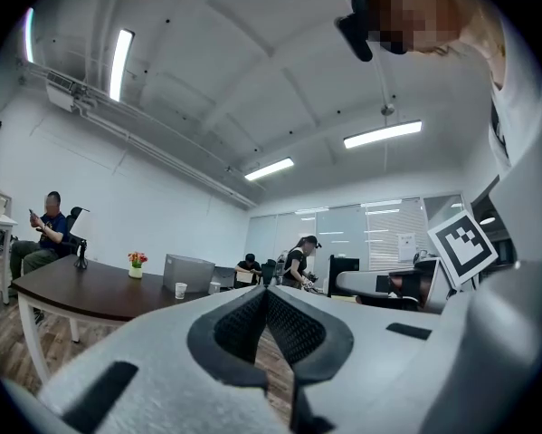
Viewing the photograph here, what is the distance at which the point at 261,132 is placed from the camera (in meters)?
2.847

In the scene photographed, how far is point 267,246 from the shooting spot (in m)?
3.633

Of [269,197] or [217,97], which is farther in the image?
[269,197]

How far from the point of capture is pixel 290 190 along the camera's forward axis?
377.4cm

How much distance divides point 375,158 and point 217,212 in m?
4.261

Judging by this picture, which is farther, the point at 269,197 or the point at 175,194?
the point at 269,197

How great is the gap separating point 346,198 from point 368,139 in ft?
4.473

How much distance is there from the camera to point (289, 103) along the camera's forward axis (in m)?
2.133

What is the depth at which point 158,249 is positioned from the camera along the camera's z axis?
2.434m

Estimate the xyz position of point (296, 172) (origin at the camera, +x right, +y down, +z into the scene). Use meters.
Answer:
(0.740, -1.288, 3.835)

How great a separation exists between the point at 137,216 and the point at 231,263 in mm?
2746

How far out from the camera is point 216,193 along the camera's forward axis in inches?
150.18

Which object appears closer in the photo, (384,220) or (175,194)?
(384,220)

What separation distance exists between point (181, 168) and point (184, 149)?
70.6cm

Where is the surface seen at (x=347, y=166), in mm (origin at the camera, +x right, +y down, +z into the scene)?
(1839, -1208, 2934)

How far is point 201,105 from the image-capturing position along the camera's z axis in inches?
86.19

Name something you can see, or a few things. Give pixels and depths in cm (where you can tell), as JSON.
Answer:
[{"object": "white cup", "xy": [181, 290], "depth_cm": 66.6}, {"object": "grey box-shaped container", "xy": [188, 273], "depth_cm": 80.6}, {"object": "seated person", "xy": [45, 228]}]

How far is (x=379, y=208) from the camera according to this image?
2.259 meters
